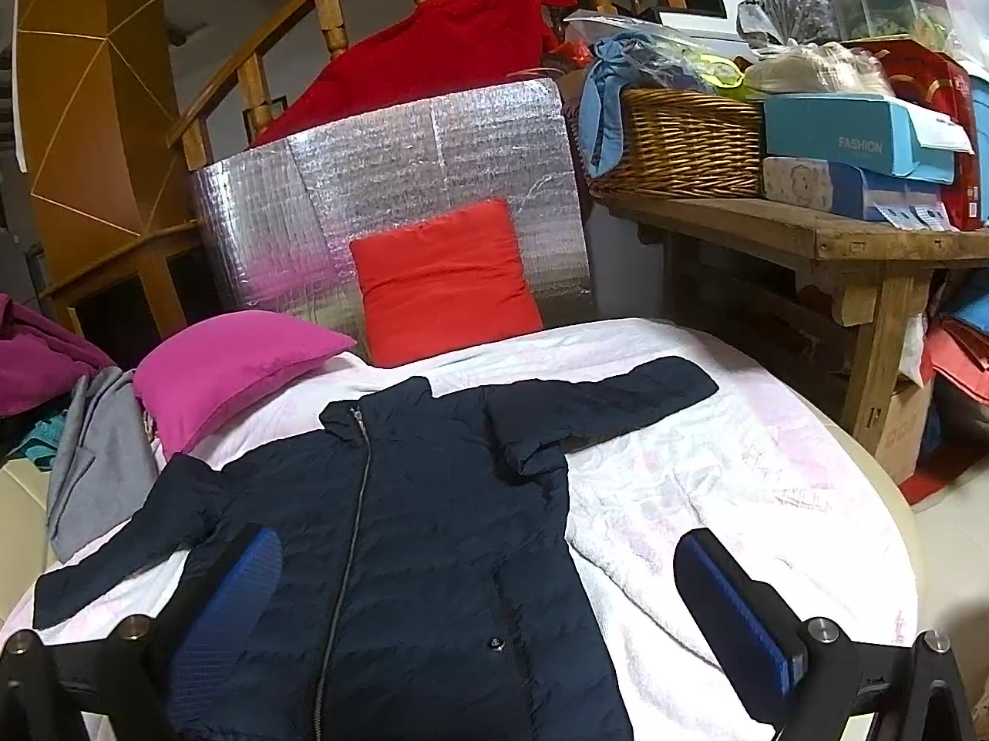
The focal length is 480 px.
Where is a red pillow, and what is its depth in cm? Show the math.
Pixel: (442, 285)
Edge pixels: (364, 302), (521, 263)
Size in the image = √((521 - 364)² + (302 - 263)²) = 162 px
True size ≈ 38.0 cm
Distance = focal length · true size / size in the image = 480 · 38.0 / 162 = 112.6 cm
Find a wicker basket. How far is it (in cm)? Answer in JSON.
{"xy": [694, 145], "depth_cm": 68.9}
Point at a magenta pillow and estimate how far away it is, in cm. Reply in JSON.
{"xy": [227, 361], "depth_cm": 73.7}
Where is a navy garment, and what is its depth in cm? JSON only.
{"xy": [425, 685], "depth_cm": 30.5}
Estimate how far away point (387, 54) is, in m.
0.948
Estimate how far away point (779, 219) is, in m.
0.488
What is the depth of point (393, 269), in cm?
109.8
